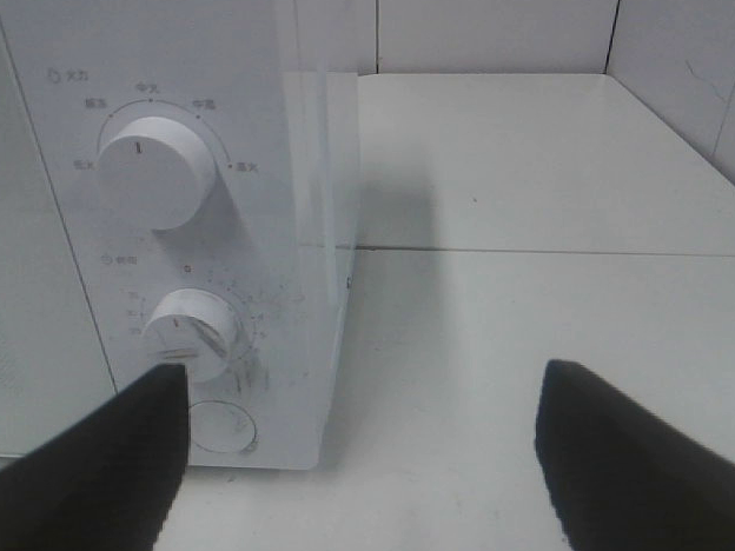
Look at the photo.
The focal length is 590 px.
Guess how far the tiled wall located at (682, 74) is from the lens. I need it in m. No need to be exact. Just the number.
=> 0.73
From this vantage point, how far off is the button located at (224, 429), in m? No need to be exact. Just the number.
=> 0.29
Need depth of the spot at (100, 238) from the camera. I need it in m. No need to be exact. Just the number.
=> 0.23
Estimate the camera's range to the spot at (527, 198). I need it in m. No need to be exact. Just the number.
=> 0.60
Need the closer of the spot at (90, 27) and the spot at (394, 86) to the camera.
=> spot at (90, 27)
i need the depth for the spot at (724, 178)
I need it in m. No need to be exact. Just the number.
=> 0.64
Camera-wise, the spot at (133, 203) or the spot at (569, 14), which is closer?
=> spot at (133, 203)
